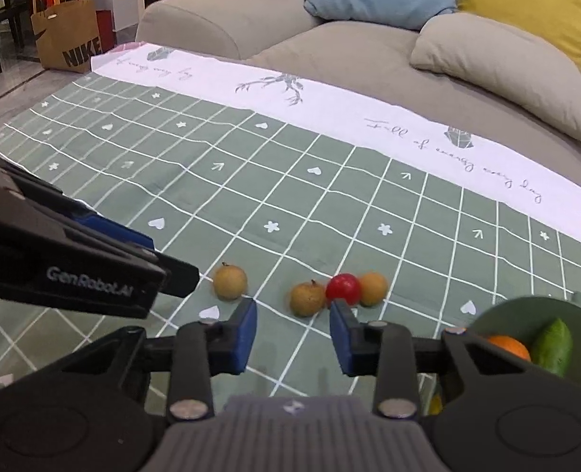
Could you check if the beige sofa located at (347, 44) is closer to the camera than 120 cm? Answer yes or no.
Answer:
yes
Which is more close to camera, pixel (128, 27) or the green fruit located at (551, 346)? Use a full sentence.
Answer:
In the depth comparison of pixel (128, 27) and the green fruit located at (551, 346), the closer one is the green fruit located at (551, 346).
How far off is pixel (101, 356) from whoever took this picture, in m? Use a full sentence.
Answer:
Pixel (101, 356) sits 0.075 m from the camera.
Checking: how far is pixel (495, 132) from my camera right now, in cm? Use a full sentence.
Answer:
The camera is separated from pixel (495, 132) by 49.5 cm.
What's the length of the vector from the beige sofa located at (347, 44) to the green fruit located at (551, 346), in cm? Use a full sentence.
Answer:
The estimated distance from the green fruit located at (551, 346) to the beige sofa located at (347, 44) is 70.4 cm.
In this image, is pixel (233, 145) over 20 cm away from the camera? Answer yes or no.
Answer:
yes
